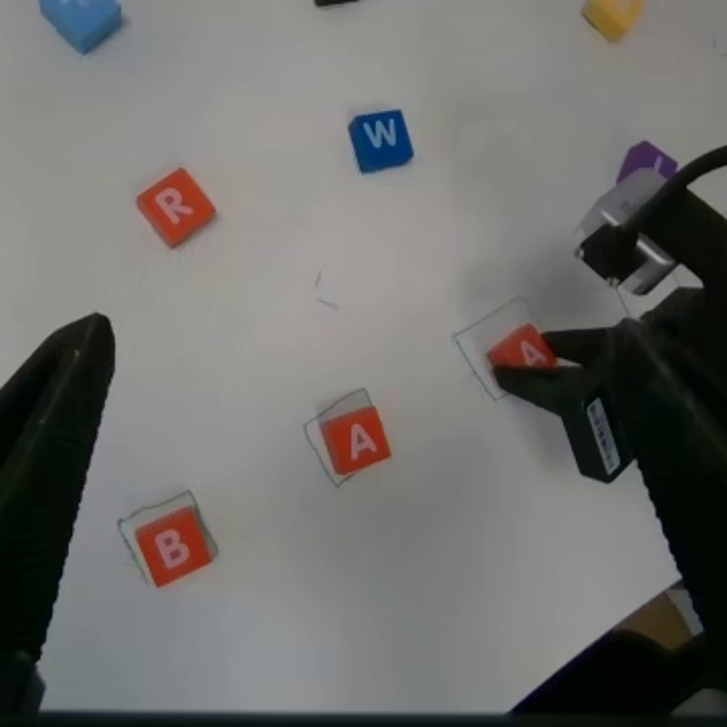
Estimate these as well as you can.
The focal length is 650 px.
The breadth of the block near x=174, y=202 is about 3.1 centimetres.
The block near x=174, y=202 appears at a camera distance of 33.8 centimetres.
